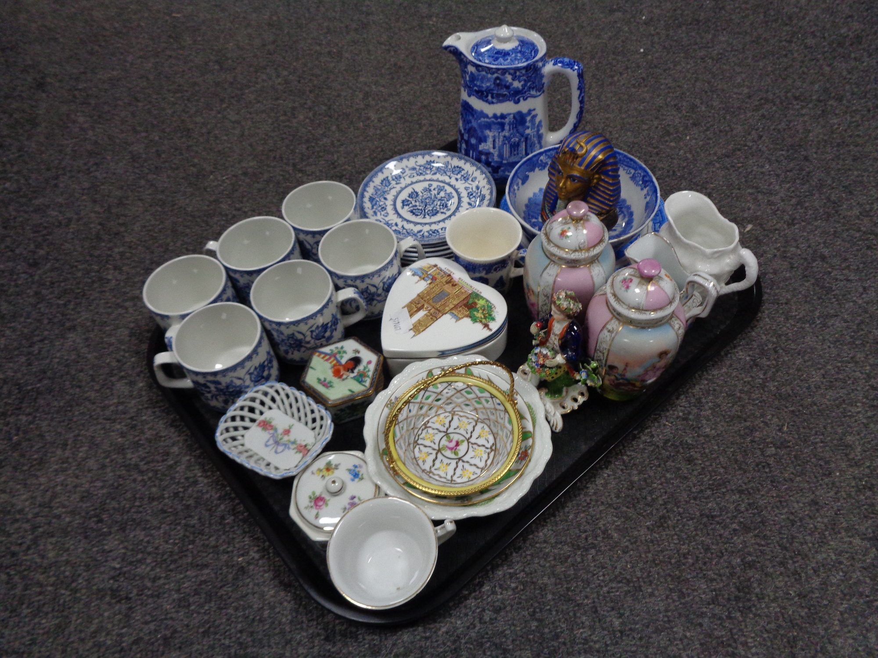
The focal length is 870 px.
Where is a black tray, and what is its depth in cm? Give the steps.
Pixel: (471, 531)
Edge pixels: (256, 522), (757, 311)
Apparent size = √((757 − 256)² + (522 − 311)²) = 544 px
Real size ≈ 52.8 cm
Depth = focal length × real size / apparent size = 870 × 52.8 / 544 = 84.4 cm
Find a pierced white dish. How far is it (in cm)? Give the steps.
Pixel: (469, 509)
Edge pixels: (362, 428), (545, 463)
Apparent size = √((545 − 362)² + (463 − 428)²) = 186 px
Real size ≈ 16.8 cm
Depth = focal length × real size / apparent size = 870 × 16.8 / 186 = 78.6 cm
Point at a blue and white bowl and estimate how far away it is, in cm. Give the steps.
Pixel: (627, 209)
Edge pixels: (505, 187), (658, 205)
Apparent size = √((658 − 505)² + (205 − 187)²) = 154 px
Real size ≈ 17.2 cm
Depth = focal length × real size / apparent size = 870 × 17.2 / 154 = 97.2 cm
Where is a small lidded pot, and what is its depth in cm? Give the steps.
Pixel: (638, 326)
Edge pixels: (601, 393), (668, 273)
Apparent size = √((668 − 601)² + (393 − 273)²) = 137 px
Real size ≈ 12.3 cm
Depth = focal length × real size / apparent size = 870 × 12.3 / 137 = 78.1 cm
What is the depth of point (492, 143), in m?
0.999
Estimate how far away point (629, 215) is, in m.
0.966
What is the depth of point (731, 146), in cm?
125.2
